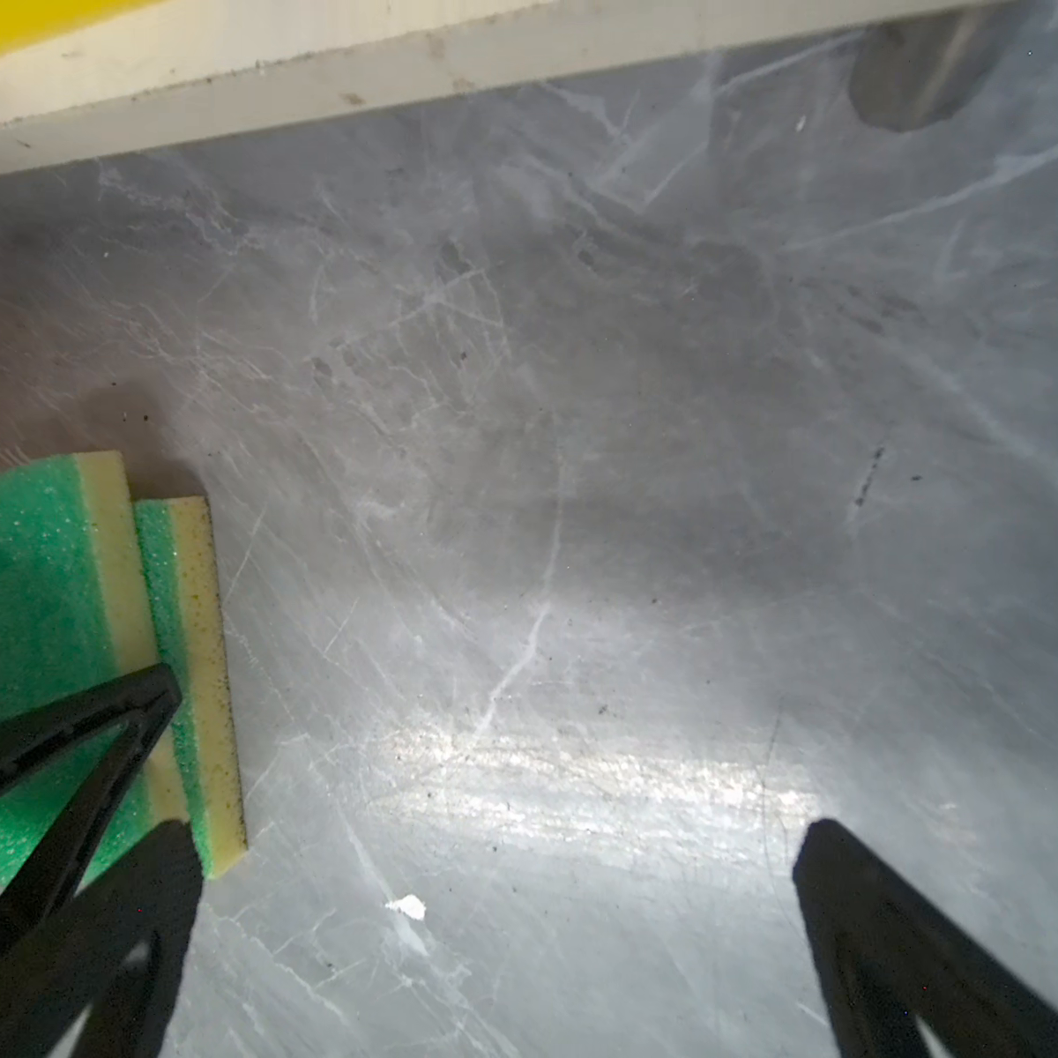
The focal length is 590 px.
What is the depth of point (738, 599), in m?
0.145
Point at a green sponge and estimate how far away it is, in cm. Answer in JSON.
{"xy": [33, 560], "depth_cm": 17.0}
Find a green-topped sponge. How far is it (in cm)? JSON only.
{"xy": [175, 526], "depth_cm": 18.4}
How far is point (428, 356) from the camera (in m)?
0.168
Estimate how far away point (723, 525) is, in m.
0.145
